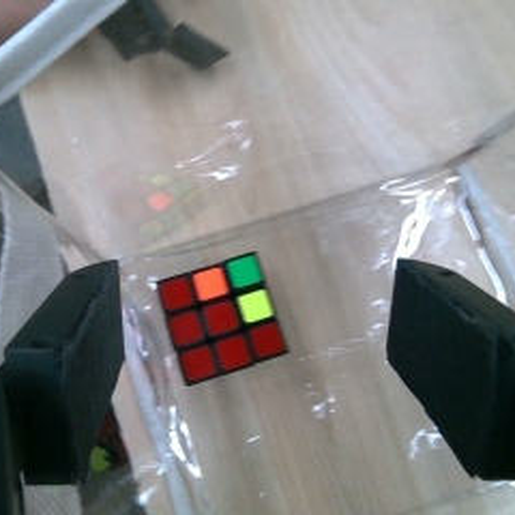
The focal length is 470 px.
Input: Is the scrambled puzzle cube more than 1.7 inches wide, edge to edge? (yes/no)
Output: Yes.
